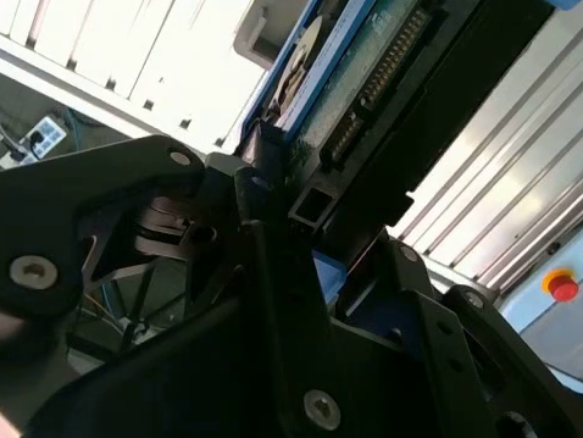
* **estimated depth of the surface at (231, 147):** 50.1 cm.
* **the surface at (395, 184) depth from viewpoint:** 11.9 cm.
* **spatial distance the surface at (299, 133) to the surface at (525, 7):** 7.0 cm.
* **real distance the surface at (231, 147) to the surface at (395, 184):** 39.8 cm.
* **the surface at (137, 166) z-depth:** 10.3 cm.
